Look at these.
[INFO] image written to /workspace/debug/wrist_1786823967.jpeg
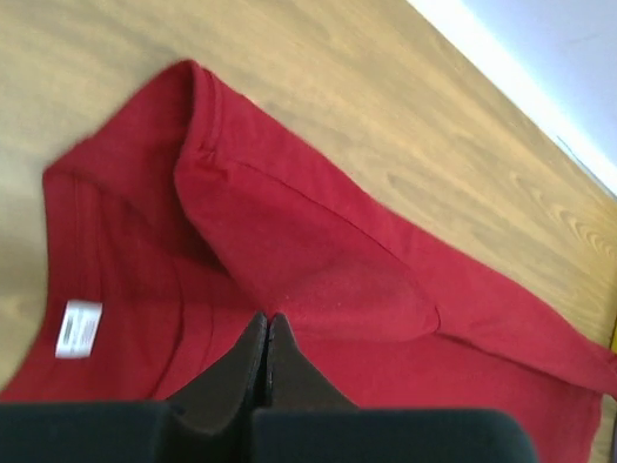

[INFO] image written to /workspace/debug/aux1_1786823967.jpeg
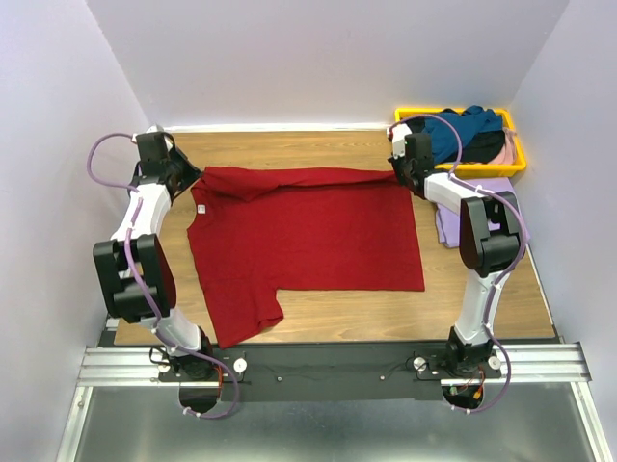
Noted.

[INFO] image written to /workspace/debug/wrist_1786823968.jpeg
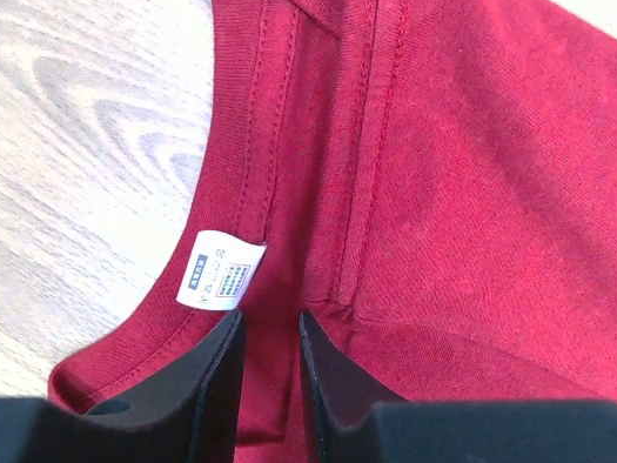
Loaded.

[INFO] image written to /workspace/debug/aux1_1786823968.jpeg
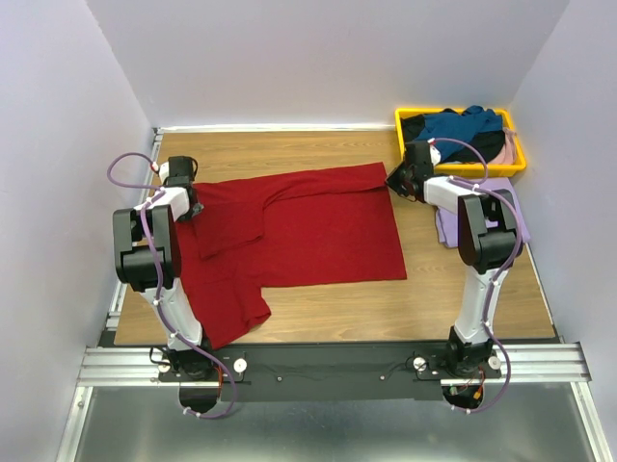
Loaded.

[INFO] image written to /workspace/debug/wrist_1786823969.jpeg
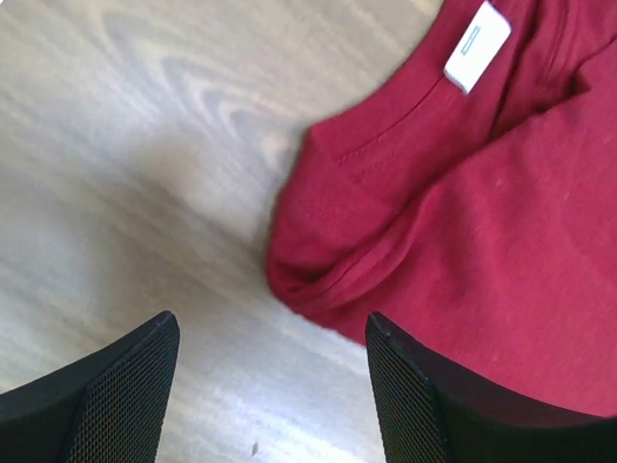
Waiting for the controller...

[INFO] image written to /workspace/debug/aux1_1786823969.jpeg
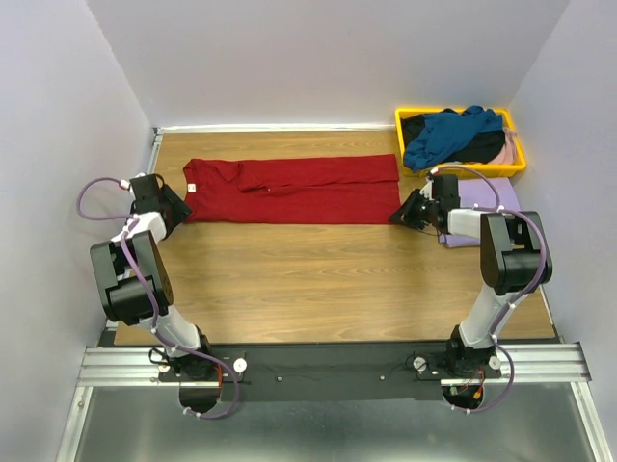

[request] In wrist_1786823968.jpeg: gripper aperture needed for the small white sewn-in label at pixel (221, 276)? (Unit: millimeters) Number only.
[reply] 20
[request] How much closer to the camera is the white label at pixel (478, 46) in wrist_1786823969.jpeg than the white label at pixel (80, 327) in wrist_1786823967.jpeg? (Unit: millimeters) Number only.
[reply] 70
